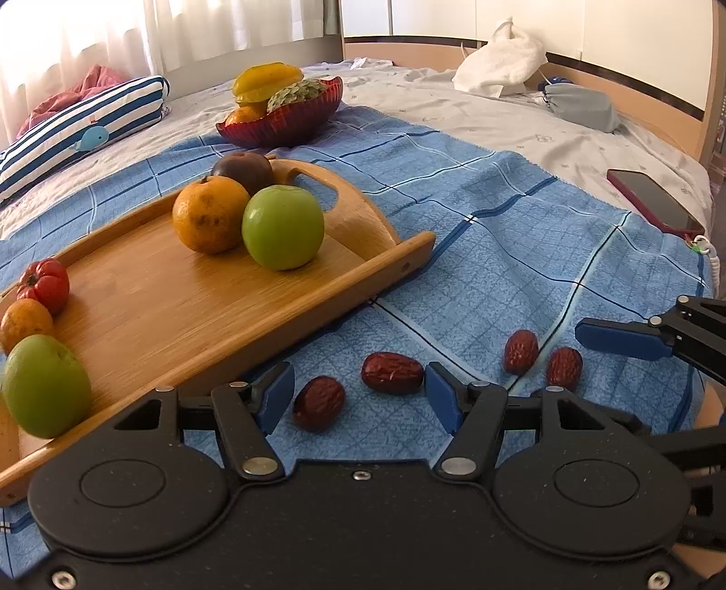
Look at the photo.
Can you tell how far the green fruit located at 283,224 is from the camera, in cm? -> 21.1 centimeters
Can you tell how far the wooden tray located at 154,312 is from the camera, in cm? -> 21.0 centimeters
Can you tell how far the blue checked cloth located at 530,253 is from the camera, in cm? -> 24.2 centimeters
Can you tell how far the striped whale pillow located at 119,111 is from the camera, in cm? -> 68.5 centimeters
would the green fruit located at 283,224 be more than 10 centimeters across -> no
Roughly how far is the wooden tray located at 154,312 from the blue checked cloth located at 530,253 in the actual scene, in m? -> 0.286 meters
